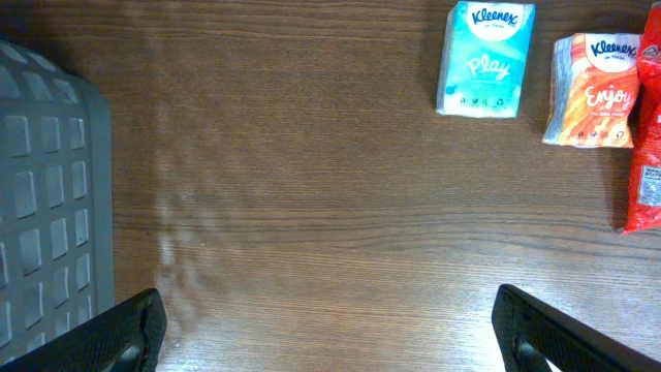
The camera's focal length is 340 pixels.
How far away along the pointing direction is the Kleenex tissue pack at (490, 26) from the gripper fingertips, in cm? 18.0
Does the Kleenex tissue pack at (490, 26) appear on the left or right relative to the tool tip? right
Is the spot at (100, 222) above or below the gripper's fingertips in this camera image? above
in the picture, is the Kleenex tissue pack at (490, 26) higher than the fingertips yes
